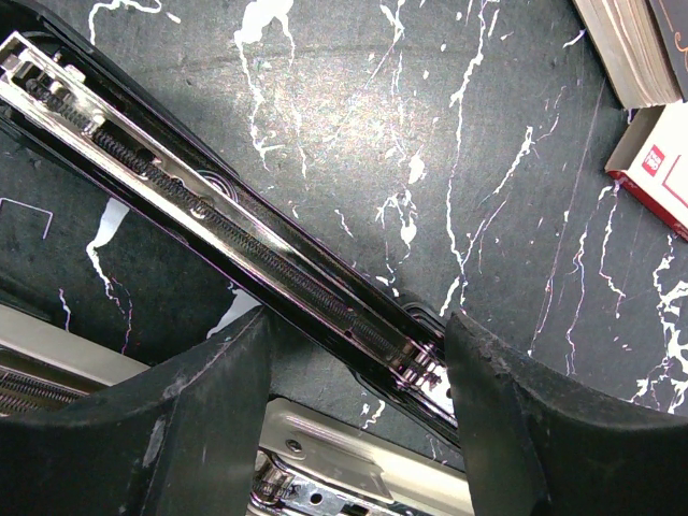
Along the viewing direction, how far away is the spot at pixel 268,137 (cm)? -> 14.3 cm.
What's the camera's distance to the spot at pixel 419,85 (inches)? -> The spot at pixel 419,85 sits about 6.0 in away.
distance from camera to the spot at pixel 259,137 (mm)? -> Its depth is about 143 mm.
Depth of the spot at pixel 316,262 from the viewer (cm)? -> The camera is 14.1 cm from the spot at pixel 316,262.
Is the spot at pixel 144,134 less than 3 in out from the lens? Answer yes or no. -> no
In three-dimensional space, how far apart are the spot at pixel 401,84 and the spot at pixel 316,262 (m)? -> 0.065 m or so.
